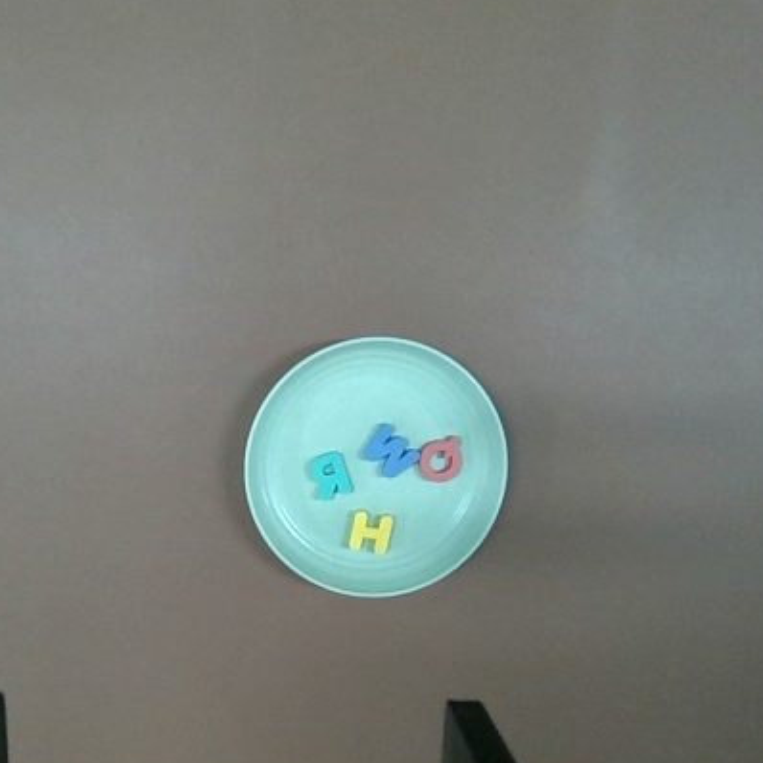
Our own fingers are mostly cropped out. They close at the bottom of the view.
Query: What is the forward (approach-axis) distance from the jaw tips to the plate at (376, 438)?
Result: About 417 mm.
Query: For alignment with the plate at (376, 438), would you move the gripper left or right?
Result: Right.
